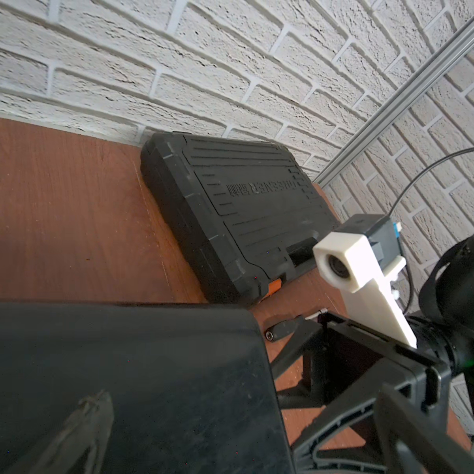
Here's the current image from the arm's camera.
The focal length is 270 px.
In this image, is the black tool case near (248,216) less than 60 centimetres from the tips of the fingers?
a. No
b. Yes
b
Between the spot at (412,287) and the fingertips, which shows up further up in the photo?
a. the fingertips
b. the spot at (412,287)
b
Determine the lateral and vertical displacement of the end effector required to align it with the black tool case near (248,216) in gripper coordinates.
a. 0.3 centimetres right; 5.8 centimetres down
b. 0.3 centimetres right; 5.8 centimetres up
a
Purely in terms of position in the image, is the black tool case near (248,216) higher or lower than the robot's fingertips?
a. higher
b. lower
a
